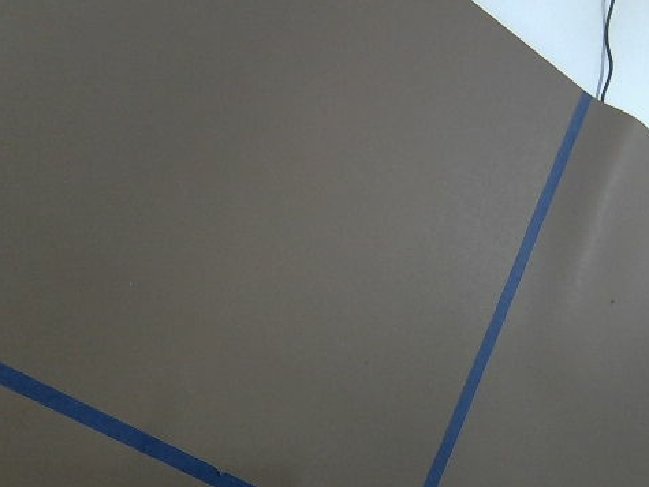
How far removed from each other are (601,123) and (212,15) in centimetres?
32.6

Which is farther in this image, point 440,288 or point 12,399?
point 440,288

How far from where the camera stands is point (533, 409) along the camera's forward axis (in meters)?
0.458

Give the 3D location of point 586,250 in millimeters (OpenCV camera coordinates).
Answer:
(210, 5, 500)

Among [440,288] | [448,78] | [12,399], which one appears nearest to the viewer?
[12,399]

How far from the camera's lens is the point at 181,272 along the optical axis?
0.389 metres

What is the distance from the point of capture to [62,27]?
0.391m

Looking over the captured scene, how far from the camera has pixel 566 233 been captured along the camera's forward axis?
49.6 centimetres

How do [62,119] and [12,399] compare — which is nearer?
[12,399]

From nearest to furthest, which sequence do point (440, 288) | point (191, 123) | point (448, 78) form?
1. point (191, 123)
2. point (440, 288)
3. point (448, 78)

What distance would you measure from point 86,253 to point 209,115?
11.6 centimetres

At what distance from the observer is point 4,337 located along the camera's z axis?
351mm

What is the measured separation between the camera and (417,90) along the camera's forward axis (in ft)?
1.545

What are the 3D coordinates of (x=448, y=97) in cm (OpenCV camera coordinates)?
(9.4, -11.0, 48.0)

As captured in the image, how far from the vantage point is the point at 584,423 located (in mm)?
471

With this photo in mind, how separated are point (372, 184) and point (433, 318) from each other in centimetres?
10.4

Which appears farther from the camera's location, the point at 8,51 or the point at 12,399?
the point at 8,51

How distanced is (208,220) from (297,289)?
7.2cm

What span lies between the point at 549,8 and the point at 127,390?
0.582 m

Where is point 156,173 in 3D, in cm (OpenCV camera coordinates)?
(-10.3, -4.3, 39.4)

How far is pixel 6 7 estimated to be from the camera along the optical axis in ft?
1.253

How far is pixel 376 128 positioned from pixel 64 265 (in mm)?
225

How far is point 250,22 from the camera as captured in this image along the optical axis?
43.4 cm
